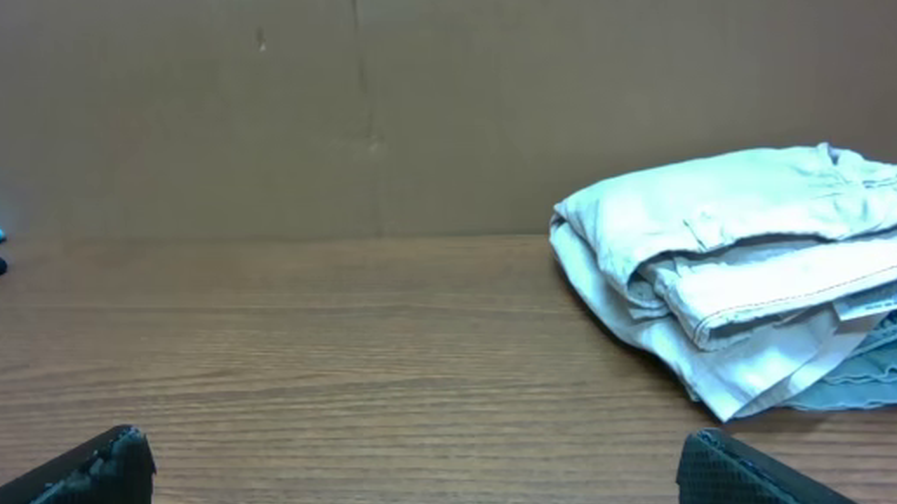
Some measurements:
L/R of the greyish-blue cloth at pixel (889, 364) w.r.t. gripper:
right
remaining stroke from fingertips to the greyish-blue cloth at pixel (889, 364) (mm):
227
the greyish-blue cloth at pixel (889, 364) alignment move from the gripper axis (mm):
304 to the right, then 143 down
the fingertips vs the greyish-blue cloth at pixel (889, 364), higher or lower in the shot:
lower
